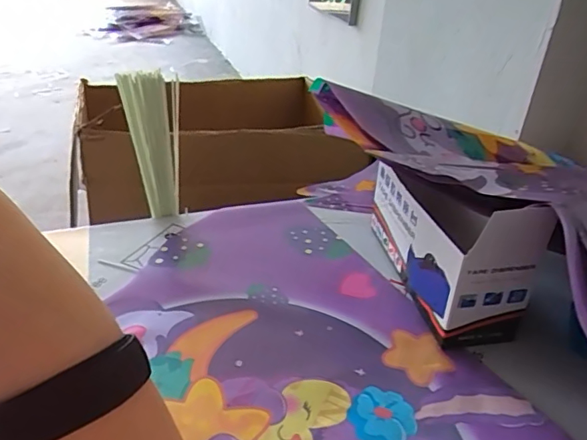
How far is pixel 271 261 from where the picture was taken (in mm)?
566

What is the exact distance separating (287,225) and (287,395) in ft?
0.841

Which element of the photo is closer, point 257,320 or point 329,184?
point 257,320

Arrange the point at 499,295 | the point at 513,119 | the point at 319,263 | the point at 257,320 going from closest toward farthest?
the point at 499,295
the point at 257,320
the point at 319,263
the point at 513,119

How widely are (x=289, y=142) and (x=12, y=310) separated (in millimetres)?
843

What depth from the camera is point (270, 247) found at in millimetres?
590

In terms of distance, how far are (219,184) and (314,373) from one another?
66.2cm

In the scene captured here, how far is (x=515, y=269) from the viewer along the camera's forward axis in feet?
1.394

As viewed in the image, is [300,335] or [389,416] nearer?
[389,416]

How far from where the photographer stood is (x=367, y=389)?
1.375 ft

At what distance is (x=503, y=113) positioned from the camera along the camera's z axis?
1.189 m

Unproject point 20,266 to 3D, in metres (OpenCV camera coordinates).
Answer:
(-0.109, 0.019, 0.200)

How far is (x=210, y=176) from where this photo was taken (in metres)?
1.033

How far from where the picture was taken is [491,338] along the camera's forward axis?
46.6cm

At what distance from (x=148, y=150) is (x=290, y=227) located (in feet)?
0.634

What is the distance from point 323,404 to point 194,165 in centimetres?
70.7

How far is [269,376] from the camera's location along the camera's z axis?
1.408 ft

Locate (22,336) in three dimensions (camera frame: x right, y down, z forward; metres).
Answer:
(-0.108, 0.046, 0.200)

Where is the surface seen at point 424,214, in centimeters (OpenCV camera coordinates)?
(12.2, -0.5, 46.9)

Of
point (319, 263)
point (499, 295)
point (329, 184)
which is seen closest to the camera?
point (499, 295)

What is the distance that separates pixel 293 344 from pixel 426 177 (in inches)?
7.78

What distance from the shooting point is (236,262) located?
0.558 meters

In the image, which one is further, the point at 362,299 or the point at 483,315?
the point at 362,299
